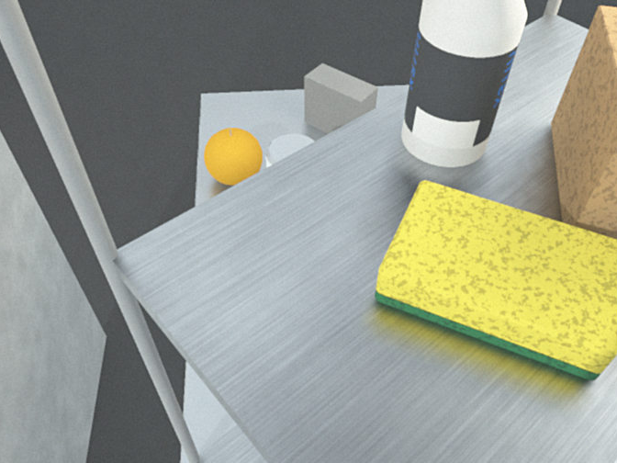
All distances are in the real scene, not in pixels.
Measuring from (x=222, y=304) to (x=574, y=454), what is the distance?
174 mm

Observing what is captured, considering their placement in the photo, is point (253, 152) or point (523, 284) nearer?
point (523, 284)

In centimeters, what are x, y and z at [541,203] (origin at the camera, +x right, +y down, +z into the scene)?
(13.9, -1.7, 33.2)

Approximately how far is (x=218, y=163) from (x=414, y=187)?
1.495 ft

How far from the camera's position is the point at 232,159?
2.452 feet

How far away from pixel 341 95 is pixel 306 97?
0.07 m

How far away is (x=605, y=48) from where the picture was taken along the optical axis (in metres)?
0.30

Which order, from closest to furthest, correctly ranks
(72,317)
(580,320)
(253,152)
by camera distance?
(580,320) < (253,152) < (72,317)

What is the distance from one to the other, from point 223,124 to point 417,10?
2.07 meters

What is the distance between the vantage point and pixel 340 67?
7.641 feet

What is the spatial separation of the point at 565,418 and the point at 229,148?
58.0cm

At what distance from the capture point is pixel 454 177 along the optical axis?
0.35 meters

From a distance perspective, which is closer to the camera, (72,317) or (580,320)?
(580,320)

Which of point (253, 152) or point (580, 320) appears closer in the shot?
point (580, 320)

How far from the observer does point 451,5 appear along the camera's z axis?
0.29 metres

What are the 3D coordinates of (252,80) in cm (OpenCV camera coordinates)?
(-22.6, -60.5, 226.2)

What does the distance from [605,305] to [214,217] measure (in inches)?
8.16

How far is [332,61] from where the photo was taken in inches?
92.92

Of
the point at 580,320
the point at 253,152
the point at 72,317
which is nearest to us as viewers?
the point at 580,320

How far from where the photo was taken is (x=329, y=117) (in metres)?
0.85

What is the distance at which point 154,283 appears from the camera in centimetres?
29.3

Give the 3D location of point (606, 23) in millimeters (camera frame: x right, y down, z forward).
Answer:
(164, -115, 305)

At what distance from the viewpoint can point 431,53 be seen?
30.6 centimetres
